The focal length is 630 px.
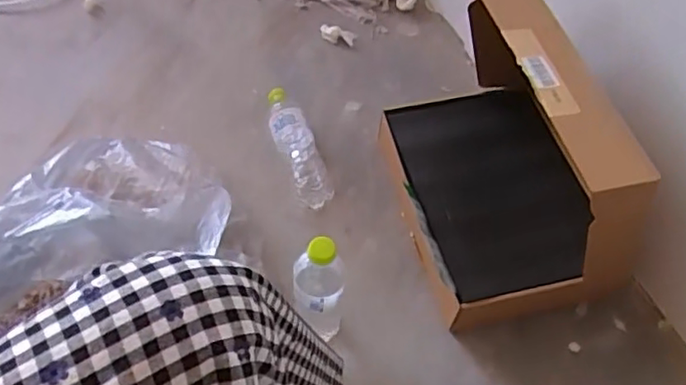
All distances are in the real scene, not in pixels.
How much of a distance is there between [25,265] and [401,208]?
0.530m

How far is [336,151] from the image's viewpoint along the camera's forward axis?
102.8cm

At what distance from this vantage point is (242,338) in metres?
0.316

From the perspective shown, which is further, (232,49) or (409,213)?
(232,49)

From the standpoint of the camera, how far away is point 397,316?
0.895 m

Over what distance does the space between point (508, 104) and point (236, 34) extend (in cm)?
49.0

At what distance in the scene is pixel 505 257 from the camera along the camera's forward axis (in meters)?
0.842

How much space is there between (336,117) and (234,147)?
0.179 metres

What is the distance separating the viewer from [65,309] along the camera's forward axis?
30.4cm

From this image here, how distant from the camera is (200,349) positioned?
0.985ft

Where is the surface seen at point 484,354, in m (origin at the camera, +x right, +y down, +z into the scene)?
(0.194, 0.223, 0.873)

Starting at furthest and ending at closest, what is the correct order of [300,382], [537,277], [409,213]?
1. [409,213]
2. [537,277]
3. [300,382]

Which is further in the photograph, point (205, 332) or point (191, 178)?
point (191, 178)

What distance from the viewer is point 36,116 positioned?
107.6cm

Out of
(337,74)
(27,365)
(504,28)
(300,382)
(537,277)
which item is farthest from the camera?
(337,74)

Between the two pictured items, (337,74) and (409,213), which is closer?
(409,213)

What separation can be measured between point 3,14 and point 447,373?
102.4 cm

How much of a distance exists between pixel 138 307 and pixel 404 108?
73.0cm

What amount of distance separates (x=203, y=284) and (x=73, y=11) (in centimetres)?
105.2

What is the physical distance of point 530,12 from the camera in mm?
708

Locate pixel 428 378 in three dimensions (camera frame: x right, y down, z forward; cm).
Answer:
(11.8, 25.6, 87.0)

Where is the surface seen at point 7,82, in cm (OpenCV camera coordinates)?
(-60.5, -19.8, 112.5)

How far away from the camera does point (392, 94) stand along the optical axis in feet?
3.537
